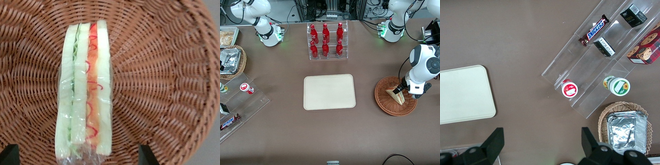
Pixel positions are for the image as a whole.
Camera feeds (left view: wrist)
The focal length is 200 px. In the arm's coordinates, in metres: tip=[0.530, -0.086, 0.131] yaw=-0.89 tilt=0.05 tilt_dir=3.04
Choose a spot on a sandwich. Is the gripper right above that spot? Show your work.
Sandwich: at (84, 91)
Spot straight below the gripper: (80, 146)
Offset right in the picture ≈ 0.002 m
Offset up in the picture ≈ 0.041 m
Picture right, in the arm's axes = (cos(yaw), sin(yaw)) = (cos(-0.89), sin(-0.89)) = (0.629, -0.777)
Picture up, in the arm's axes = (-sin(yaw), cos(yaw)) = (0.777, 0.629)
Move = offset right * picture right + offset up * picture up = 0.002 * (0.629, -0.777) + 0.041 * (0.777, 0.629) = (0.033, 0.024) m
New position = tip + move = (0.530, -0.086) + (0.033, 0.024) = (0.563, -0.062) m
Length of the move = sqrt(0.033^2 + 0.024^2) = 0.041 m
Lined up (within 0.02 m)? 0.041 >= 0.02, so no
